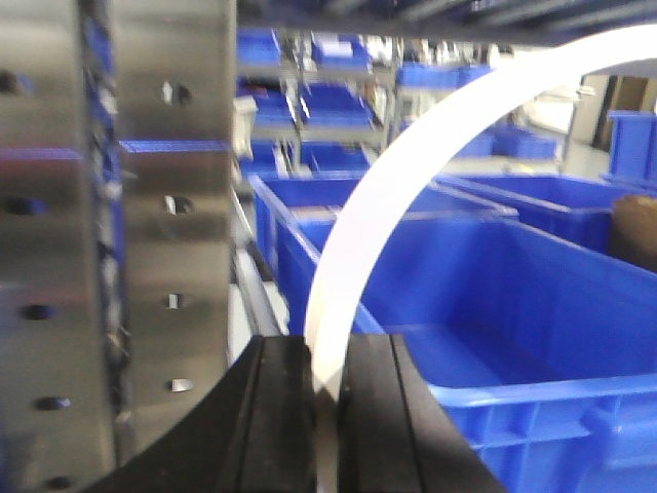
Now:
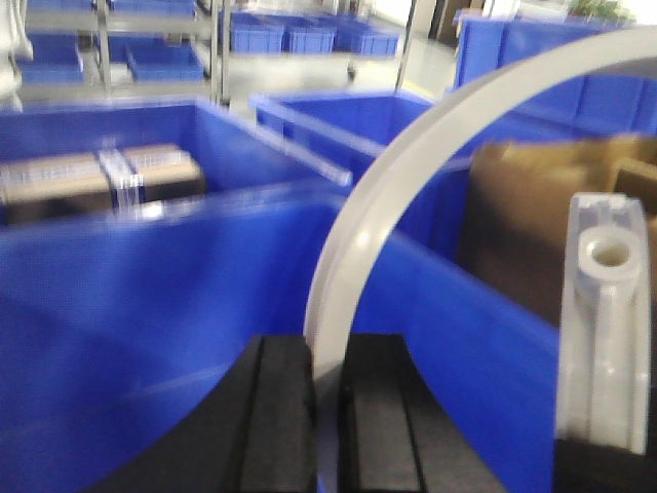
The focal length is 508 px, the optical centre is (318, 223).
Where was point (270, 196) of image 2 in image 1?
[460, 214]
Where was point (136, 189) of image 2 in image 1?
hidden
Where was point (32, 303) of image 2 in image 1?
hidden
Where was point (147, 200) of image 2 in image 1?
hidden
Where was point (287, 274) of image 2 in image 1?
[470, 267]
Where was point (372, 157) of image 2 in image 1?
[534, 205]
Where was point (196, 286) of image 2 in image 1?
[412, 263]
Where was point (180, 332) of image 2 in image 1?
[399, 293]
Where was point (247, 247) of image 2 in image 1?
[445, 243]
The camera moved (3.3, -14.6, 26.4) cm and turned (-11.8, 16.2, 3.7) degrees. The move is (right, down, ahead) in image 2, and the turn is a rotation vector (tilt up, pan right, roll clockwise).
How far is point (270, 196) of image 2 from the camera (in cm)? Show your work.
In image 1: (460, 214)
Lens distortion: small
With the camera's turn undone = (460, 214) rotated by (11.8, -16.2, -3.7) degrees = (310, 105)
Disparity in y = 105 − 196 = -91 px
Pixels from centre = 105 − 223 = -118 px
Depth = (focal length × move down − pixels from centre × move ahead) / disparity = (508 × (-14.6) − (-118) × 26.4) / (-91) = (-7416.8 − (-3115.2)) / (-91) = -4301.6 / (-91) = 47.3 cm
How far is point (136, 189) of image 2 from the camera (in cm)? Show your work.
In image 1: hidden, so can't triangulate
Estimated depth ≈ 69.4 cm
